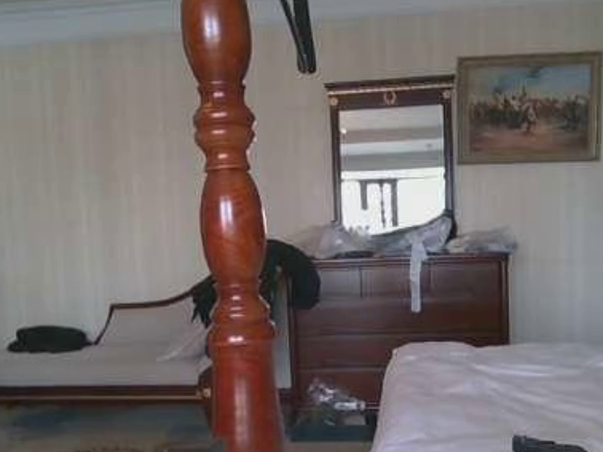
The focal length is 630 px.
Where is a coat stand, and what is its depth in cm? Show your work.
Position in the image: (232, 233)
Opposite edges: (199, 212), (260, 207)
Span in pixels = √((260 - 199)² + (212 - 207)²) = 61 px
Real span ≈ 7.1 cm
Distance = focal length × real span / span in pixels = 630 × 7.1 / 61 = 73.3 cm
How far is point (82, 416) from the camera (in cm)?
370.1
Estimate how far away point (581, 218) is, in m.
3.678
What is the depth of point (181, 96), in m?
3.850
